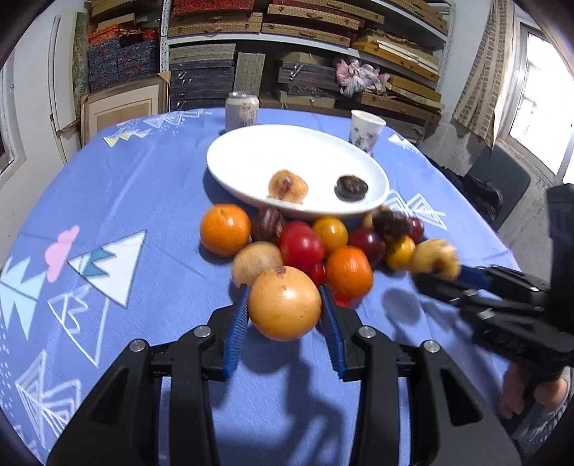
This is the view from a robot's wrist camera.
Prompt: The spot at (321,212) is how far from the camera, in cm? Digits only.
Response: 20.5

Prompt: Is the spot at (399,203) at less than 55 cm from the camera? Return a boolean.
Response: true

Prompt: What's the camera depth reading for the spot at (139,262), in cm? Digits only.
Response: 18.2

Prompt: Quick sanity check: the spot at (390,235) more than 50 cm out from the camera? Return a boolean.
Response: false

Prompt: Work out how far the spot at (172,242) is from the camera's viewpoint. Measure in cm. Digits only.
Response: 20.4

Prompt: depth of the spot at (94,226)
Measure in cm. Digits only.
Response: 20.0

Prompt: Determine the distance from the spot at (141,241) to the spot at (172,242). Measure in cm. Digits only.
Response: 3.7

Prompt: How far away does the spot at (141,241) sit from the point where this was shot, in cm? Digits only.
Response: 20.0

